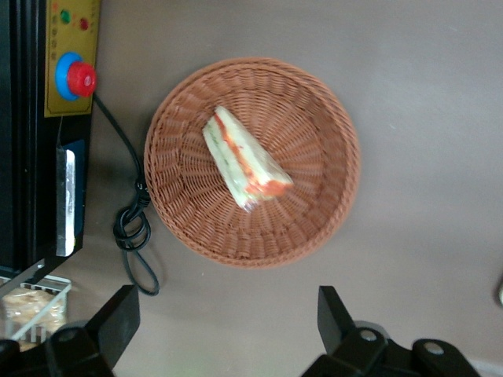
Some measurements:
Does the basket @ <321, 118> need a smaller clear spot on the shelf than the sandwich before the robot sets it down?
no

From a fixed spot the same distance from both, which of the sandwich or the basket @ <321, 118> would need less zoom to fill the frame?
the basket

